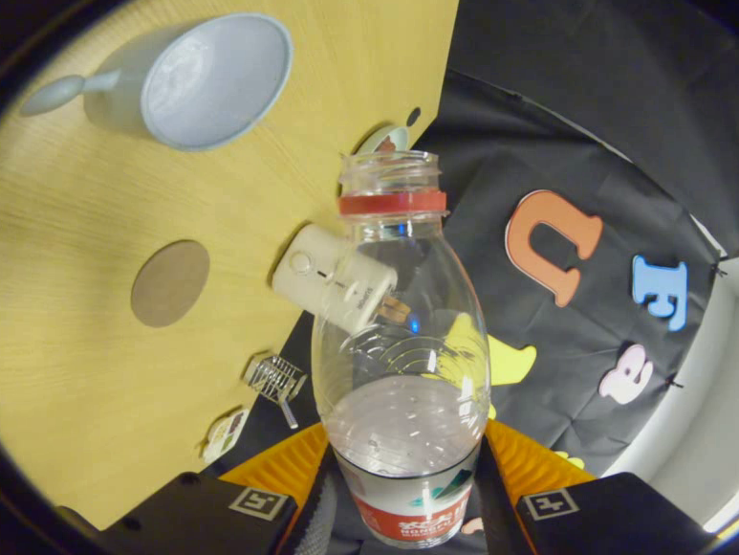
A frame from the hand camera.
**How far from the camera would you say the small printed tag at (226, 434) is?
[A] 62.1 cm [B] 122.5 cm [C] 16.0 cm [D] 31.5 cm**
A

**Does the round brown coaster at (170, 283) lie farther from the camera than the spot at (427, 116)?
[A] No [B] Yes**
A

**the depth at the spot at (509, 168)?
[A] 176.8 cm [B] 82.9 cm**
B

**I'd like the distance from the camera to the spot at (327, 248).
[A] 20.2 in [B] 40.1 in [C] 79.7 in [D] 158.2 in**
A

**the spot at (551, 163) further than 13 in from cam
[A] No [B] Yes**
B

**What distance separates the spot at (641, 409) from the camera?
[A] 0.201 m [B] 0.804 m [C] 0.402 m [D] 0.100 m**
B

